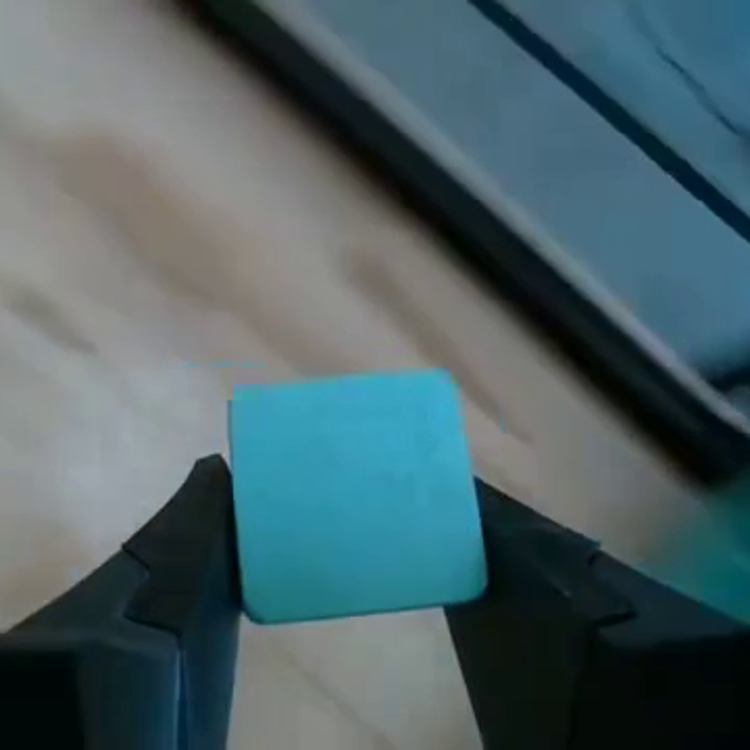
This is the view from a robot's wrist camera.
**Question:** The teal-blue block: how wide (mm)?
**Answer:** The true width of the teal-blue block is 29 mm.

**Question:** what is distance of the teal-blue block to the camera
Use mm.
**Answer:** The camera sees the teal-blue block at a depth of 81 mm.

